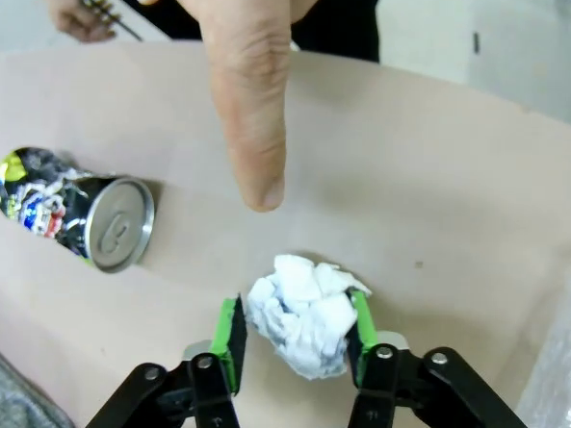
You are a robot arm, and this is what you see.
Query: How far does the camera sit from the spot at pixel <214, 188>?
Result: About 0.187 m from the camera.
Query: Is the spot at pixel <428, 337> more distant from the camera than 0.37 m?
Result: No
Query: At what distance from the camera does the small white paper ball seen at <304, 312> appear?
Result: I'd say 0.139 m.
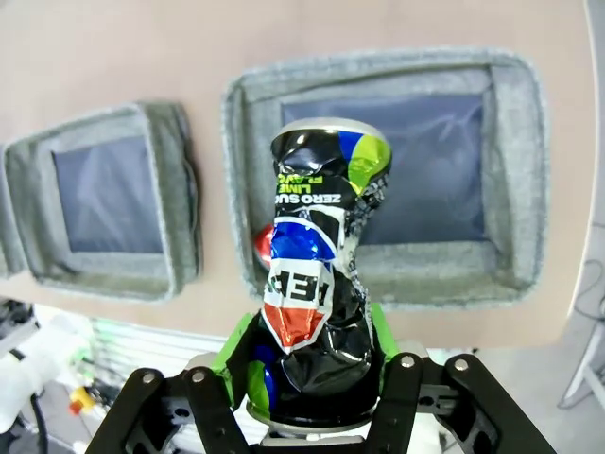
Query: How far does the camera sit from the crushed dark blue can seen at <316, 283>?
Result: About 0.111 m from the camera.
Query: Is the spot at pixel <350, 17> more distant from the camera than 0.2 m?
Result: Yes
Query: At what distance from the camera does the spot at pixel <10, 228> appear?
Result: I'd say 0.427 m.
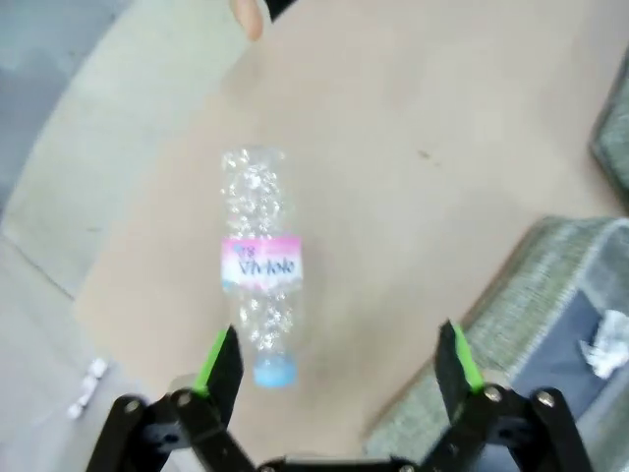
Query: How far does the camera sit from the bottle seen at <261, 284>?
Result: About 0.228 m from the camera.
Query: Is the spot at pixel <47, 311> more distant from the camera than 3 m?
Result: No
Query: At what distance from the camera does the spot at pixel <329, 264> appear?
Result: I'd say 0.275 m.
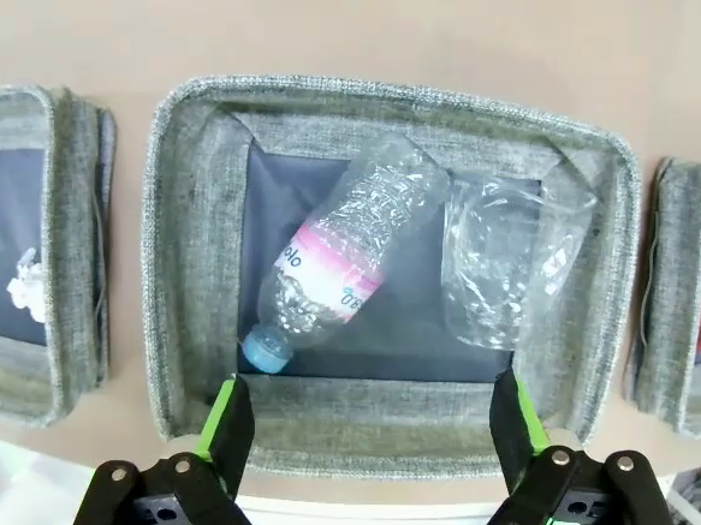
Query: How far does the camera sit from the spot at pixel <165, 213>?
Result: About 0.228 m from the camera.
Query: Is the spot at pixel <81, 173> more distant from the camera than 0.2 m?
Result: Yes
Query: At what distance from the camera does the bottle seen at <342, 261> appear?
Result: I'd say 0.248 m.
